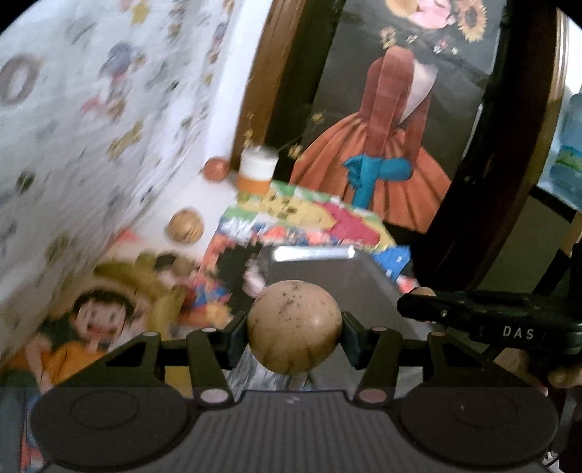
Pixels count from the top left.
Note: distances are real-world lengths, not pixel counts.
**Question:** Could you work out the distance between the point at x=184, y=204 and the point at x=360, y=272? Use a full sentence.
**Answer:** A straight line from the point at x=184, y=204 to the point at x=360, y=272 would be 35.1 centimeters long.

**Question:** Could you work out the distance between the point at x=373, y=145 and the point at x=192, y=324? Use a full sentence.
**Answer:** A straight line from the point at x=373, y=145 to the point at x=192, y=324 would be 82.1 centimeters long.

**Question:** Could you work out the distance between the point at x=130, y=235 and the point at x=171, y=77? Use a full sentence.
**Answer:** A straight line from the point at x=130, y=235 to the point at x=171, y=77 would be 24.7 centimeters long.

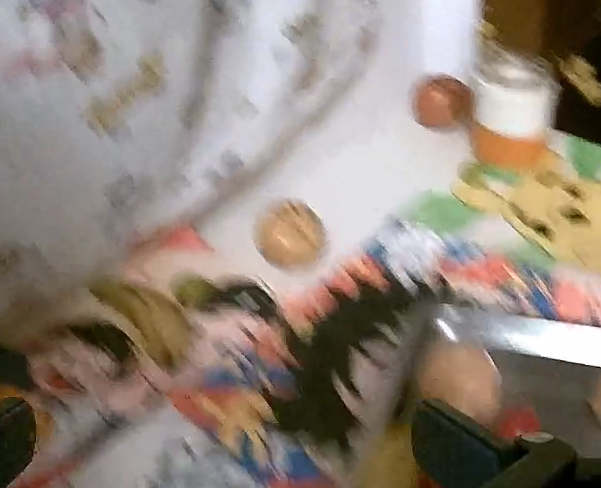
**Question:** Could you work out the distance between the point at x=177, y=157 and the point at x=596, y=139? Use a full sentence.
**Answer:** A straight line from the point at x=177, y=157 to the point at x=596, y=139 would be 66.4 centimeters long.

**Question:** Could you work out the distance between the point at x=555, y=23 and the point at x=552, y=307? Use a full sentence.
**Answer:** A straight line from the point at x=555, y=23 to the point at x=552, y=307 would be 37.5 centimeters long.

**Question:** Could you work out the distance between the point at x=529, y=175 and the point at x=334, y=215? Use a full sentence.
**Answer:** A straight line from the point at x=529, y=175 to the point at x=334, y=215 would be 21.7 centimeters long.

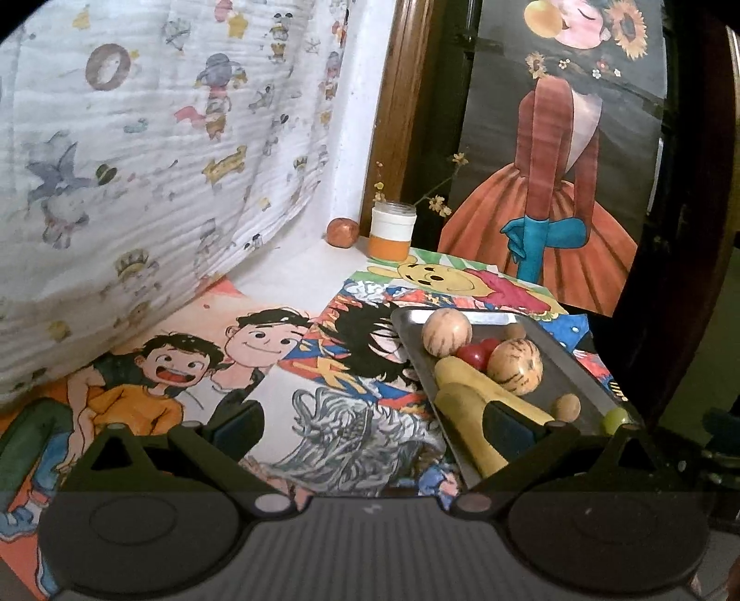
**Question:** Could you work out the distance between the point at x=429, y=333 and the point at x=409, y=478? Use a full sentence.
**Answer:** A straight line from the point at x=429, y=333 to the point at x=409, y=478 would be 17.2 centimeters long.

**Question:** Could you work out the distance between the point at x=334, y=212 and the point at x=311, y=296? Use a full sentence.
**Answer:** A straight line from the point at x=334, y=212 to the point at x=311, y=296 would be 35.6 centimeters long.

**Question:** Could you work out the distance between the point at x=346, y=437 and the point at x=292, y=293? Use a full sentence.
**Answer:** A straight line from the point at x=346, y=437 to the point at x=292, y=293 would be 25.3 centimeters long.

